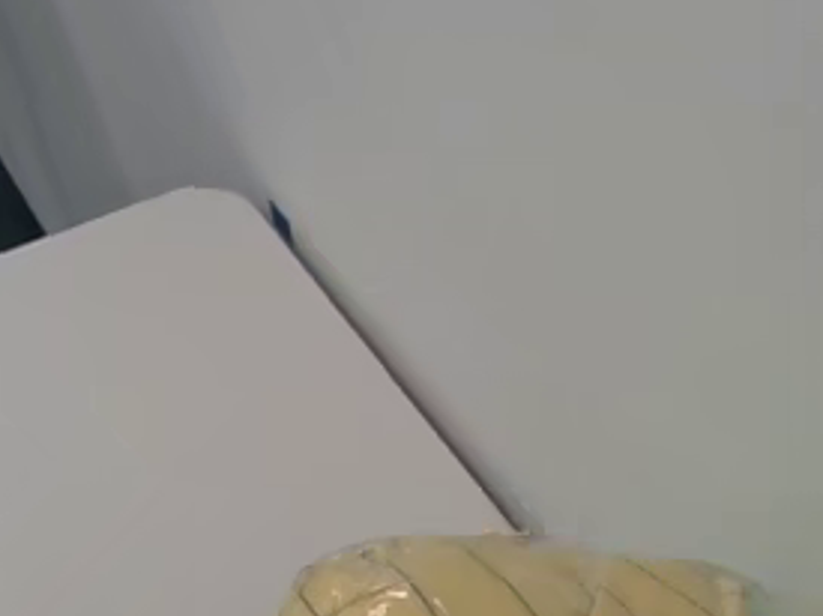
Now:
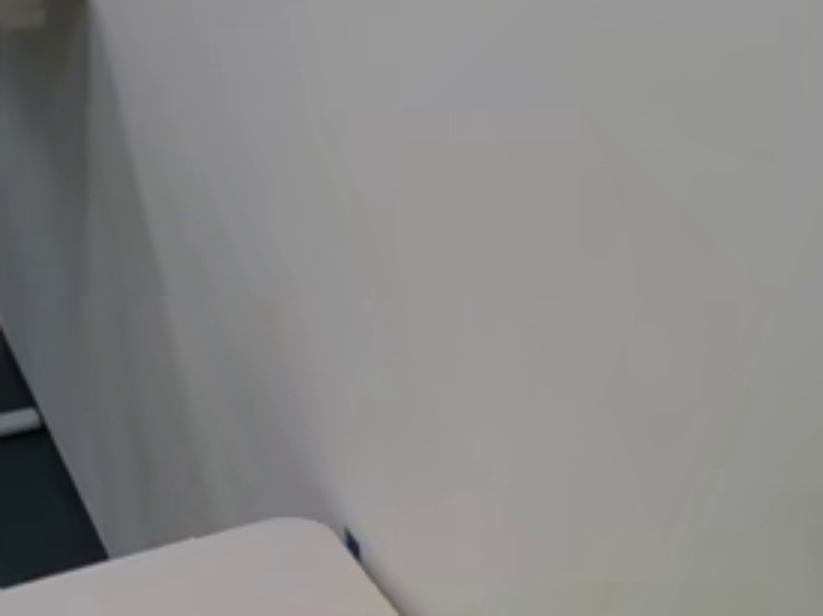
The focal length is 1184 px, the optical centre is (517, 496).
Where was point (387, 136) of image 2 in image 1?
out of view
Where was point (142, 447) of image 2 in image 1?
[6, 40]
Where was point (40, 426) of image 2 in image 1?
out of view
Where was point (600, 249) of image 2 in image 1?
out of view
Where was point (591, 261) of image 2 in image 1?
out of view
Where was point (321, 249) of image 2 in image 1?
out of view
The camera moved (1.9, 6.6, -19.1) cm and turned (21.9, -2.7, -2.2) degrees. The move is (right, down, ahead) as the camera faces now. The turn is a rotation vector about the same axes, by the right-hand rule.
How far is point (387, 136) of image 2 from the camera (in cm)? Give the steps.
Match in image 1: out of view, so can't triangulate
Depth by eye: about 67.8 cm
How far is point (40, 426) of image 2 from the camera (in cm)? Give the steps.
Match in image 1: out of view, so can't triangulate
Depth by eye: about 276.3 cm
